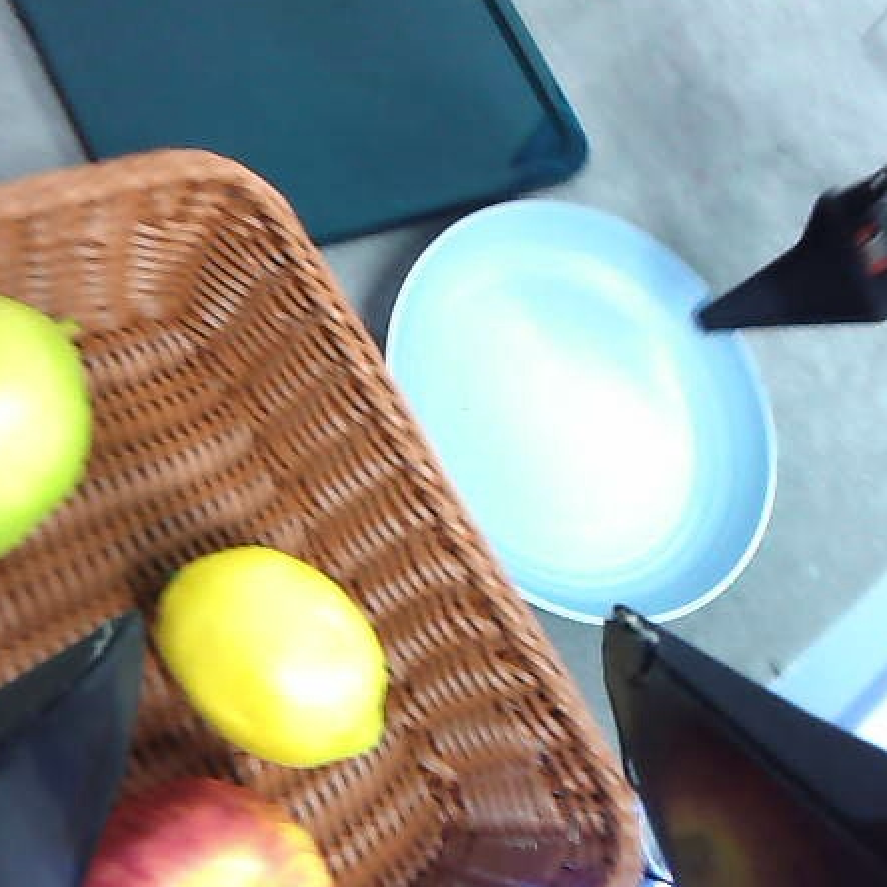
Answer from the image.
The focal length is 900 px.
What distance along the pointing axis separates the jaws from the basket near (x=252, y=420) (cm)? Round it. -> 22 cm forward.
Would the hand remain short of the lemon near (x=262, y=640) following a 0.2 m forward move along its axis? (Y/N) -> N
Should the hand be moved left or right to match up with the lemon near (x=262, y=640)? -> Hmm, left.
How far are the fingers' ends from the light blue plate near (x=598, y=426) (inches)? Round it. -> The gap is 13 in.
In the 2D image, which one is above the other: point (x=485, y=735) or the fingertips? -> In the 2D image, the fingertips are above point (x=485, y=735).
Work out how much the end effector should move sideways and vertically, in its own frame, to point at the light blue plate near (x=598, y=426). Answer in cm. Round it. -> You'd move 11 cm right and 7 cm down.
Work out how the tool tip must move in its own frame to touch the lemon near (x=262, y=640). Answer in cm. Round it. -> You'd move 3 cm left, 7 cm down and 12 cm forward.
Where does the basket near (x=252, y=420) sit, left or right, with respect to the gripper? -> Hmm, left.
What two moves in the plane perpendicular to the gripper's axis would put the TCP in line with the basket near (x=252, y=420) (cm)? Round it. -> Shift 5 cm left and 4 cm down.
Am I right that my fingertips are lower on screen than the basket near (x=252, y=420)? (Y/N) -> Y.
